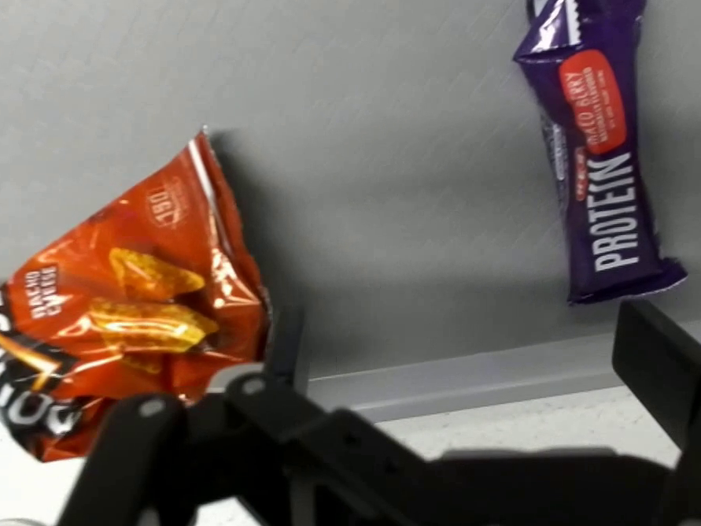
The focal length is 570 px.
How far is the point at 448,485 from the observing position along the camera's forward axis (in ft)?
0.260

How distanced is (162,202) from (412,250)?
110 millimetres

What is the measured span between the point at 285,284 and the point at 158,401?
0.525 feet

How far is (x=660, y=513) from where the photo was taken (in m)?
0.072

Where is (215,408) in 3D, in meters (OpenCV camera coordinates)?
(-0.027, 0.029, 0.116)

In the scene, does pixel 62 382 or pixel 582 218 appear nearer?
pixel 62 382

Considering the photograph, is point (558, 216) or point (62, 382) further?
point (558, 216)

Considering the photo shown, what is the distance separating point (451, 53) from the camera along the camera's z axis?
0.736 ft

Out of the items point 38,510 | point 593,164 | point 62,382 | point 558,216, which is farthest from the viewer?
point 38,510

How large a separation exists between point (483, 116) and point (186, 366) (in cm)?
15.2

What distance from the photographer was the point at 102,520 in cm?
7.9

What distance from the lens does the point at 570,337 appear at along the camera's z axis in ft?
0.922

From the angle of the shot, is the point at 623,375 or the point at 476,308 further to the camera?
the point at 476,308

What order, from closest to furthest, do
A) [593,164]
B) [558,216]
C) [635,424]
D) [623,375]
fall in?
[623,375], [593,164], [558,216], [635,424]

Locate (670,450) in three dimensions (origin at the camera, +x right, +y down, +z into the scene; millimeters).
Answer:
(175, 103, 314)

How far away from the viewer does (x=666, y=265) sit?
0.250 metres

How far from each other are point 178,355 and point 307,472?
0.129 m

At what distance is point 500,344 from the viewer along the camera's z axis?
282 millimetres

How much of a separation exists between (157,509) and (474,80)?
19.5 cm

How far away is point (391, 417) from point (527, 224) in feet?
0.371

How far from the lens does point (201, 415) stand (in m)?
0.114

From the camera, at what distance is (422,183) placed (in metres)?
0.247

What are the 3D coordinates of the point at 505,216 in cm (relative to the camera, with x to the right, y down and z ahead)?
(6.9, -2.0, 25.3)
